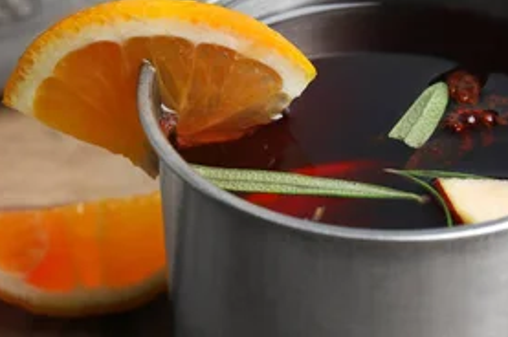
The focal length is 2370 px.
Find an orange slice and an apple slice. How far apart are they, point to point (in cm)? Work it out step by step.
Orange slice: pixel (187, 66), depth ≈ 39.3 cm
Apple slice: pixel (494, 196), depth ≈ 38.9 cm
Offset across the image ≈ 5.5 cm
Depth offset = 39.3 - 38.9 = 0.4 cm
Total distance = √(offset across the image² + depth offset²) = √(5.5² + 0.4²) = 5.5 cm
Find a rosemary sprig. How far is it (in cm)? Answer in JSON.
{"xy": [298, 184], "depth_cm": 39.0}
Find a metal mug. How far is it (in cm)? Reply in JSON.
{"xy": [419, 314], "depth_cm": 37.5}
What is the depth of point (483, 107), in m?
0.421
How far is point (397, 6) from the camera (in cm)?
43.7
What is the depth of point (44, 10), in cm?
48.7
